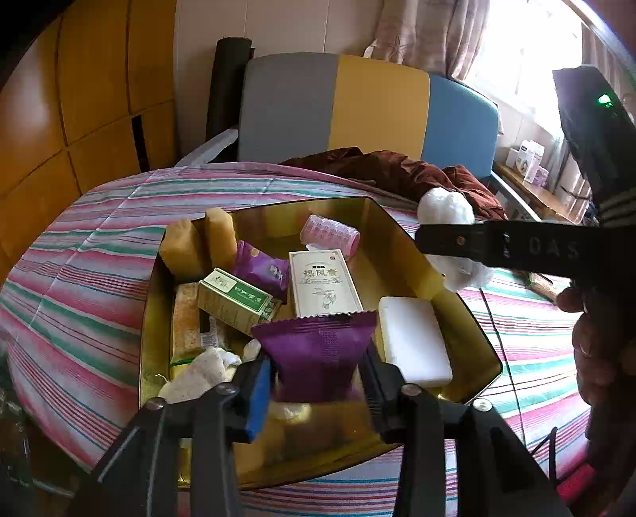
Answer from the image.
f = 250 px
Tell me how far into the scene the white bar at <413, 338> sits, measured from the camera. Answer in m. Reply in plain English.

From where the picture was taken, the white bar at <413, 338> is about 0.205 m away.

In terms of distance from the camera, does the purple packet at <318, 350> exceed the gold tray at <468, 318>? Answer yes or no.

No

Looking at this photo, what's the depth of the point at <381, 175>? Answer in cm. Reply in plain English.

The z-distance from the camera to the point at <381, 175> is 43.5 cm.

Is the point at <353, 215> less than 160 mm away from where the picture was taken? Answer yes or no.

No

